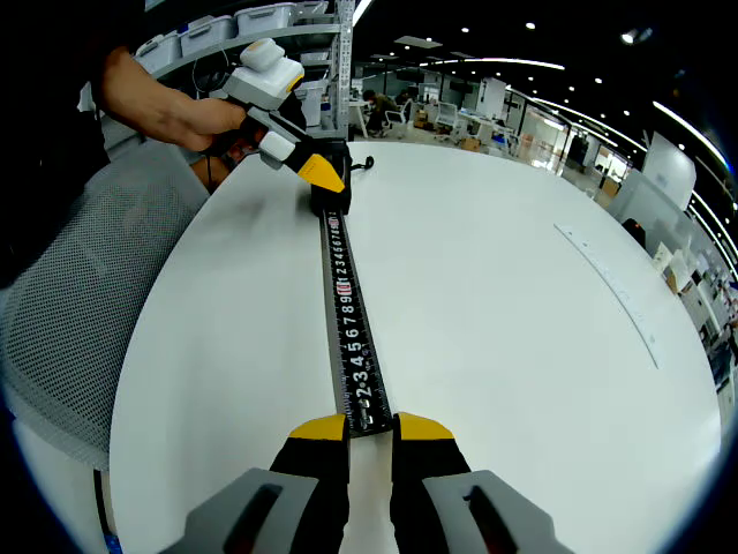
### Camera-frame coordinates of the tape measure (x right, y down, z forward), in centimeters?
(-0.8, 4.4, 12.9)

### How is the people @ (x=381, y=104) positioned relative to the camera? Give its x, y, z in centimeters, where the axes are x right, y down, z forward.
(12.5, -284.3, 285.3)

